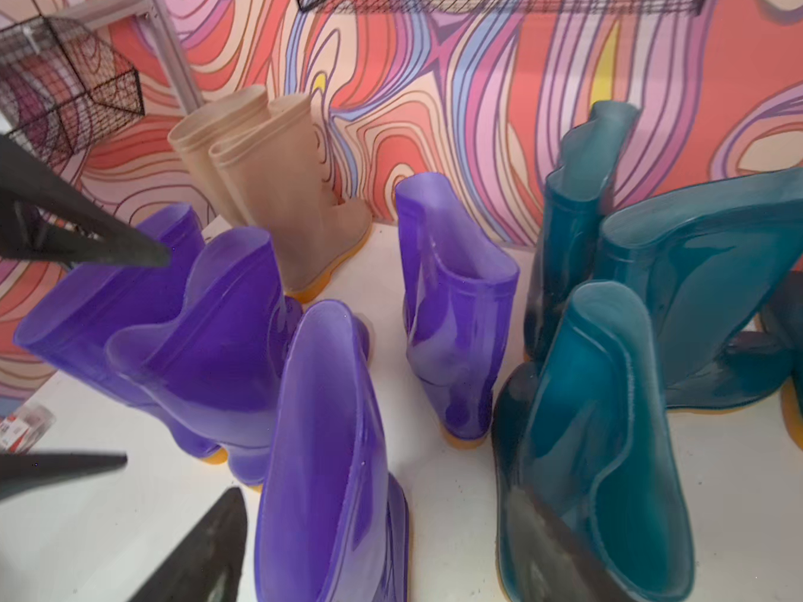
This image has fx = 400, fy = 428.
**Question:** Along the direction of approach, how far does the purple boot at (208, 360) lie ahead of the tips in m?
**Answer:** 0.192m

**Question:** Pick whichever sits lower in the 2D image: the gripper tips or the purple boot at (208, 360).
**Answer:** The gripper tips

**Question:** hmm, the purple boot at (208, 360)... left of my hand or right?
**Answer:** Left

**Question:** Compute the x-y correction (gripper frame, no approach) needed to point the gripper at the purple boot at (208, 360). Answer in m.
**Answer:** 0.138m to the left and 0.106m down

